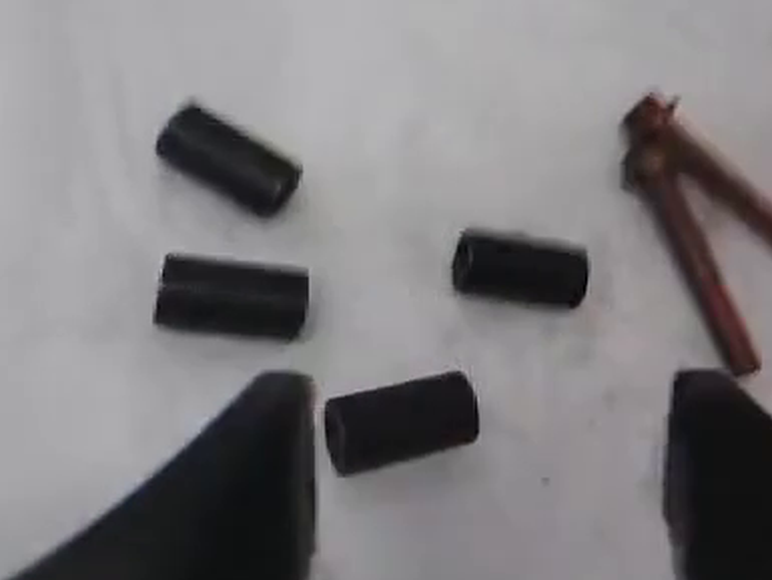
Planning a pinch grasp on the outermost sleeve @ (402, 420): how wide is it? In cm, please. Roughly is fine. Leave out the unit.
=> 2
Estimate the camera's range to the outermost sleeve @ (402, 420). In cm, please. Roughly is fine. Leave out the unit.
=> 23
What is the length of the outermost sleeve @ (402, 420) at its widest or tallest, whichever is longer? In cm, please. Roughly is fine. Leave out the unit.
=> 4
